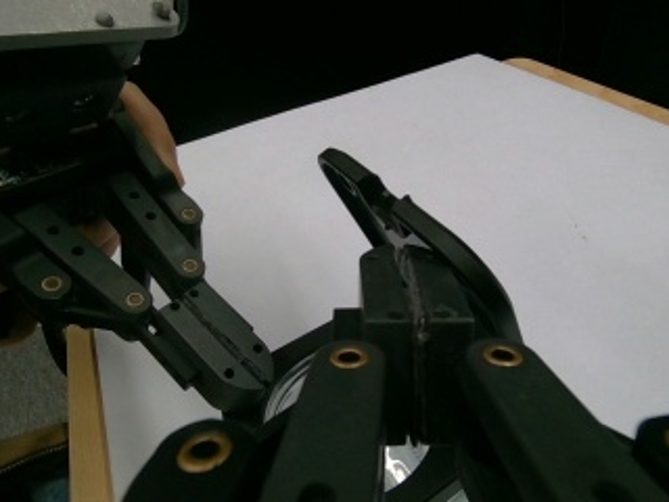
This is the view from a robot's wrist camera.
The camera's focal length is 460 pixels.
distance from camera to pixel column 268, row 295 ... 0.30 metres.
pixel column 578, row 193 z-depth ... 0.34 metres.
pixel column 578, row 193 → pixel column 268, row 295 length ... 0.25 metres.
